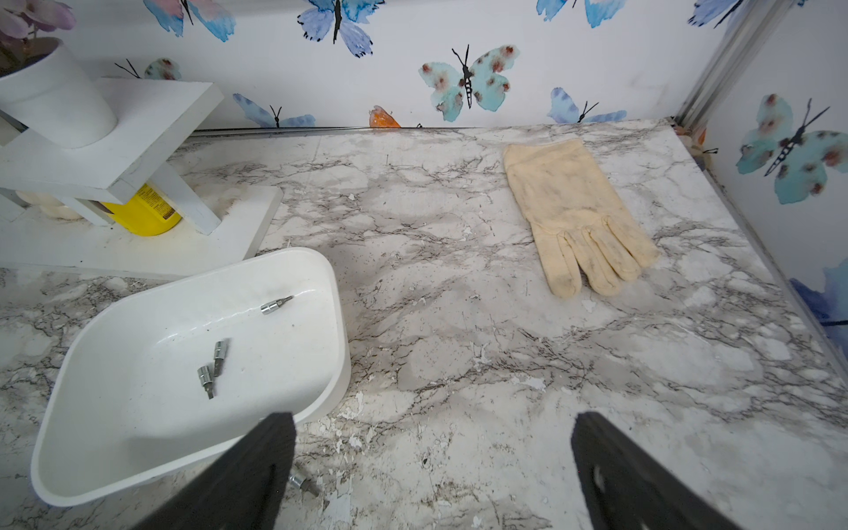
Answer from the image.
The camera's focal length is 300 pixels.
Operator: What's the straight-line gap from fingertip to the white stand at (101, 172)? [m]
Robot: ~0.325 m
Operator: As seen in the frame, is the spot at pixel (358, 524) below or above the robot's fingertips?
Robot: below
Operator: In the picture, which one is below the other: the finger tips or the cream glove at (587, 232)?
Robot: the finger tips
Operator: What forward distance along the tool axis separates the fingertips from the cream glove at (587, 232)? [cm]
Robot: ~28.6 cm
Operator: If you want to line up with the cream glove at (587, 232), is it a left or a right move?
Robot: right
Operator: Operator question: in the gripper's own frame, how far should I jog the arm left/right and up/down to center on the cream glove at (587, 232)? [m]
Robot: right: 0.198 m / down: 0.046 m
